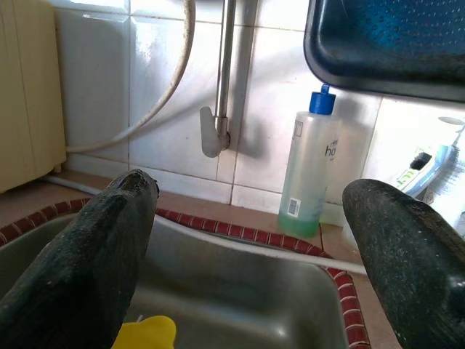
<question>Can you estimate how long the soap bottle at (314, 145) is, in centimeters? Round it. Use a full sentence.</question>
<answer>Tip to tip, the soap bottle at (314, 145) measures about 21cm.</answer>
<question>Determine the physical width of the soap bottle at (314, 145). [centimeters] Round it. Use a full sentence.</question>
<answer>A grasp on the soap bottle at (314, 145) requires a jaw opening of about 5cm.</answer>
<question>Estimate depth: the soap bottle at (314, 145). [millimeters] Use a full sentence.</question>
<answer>Looking through the camera, the soap bottle at (314, 145) is about 375mm away.</answer>
